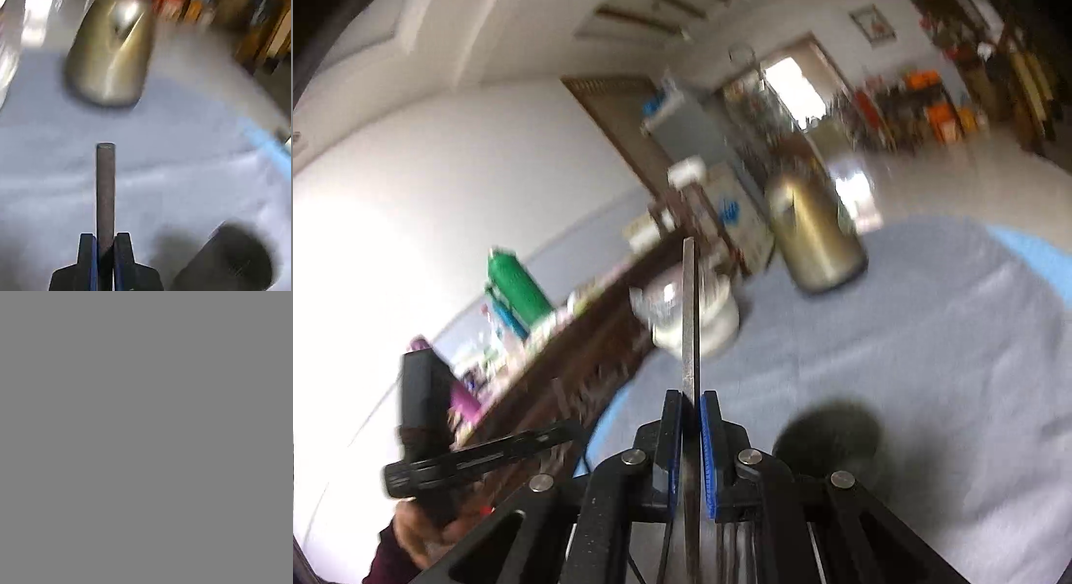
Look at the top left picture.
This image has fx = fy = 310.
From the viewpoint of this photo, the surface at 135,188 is 41.9 cm away.
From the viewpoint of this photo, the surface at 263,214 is 47.2 cm away.
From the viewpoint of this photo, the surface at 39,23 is 237.3 cm away.
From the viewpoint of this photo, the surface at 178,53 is 283.3 cm away.
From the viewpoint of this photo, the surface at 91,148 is 45.4 cm away.
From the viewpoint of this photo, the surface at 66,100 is 52.6 cm away.
